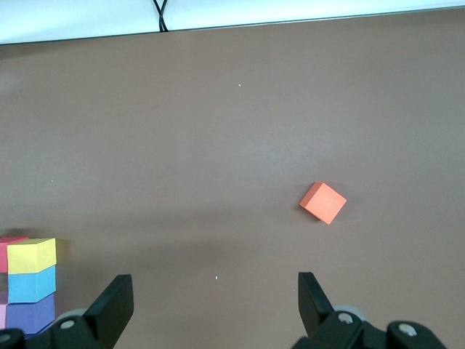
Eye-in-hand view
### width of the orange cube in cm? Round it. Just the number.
7

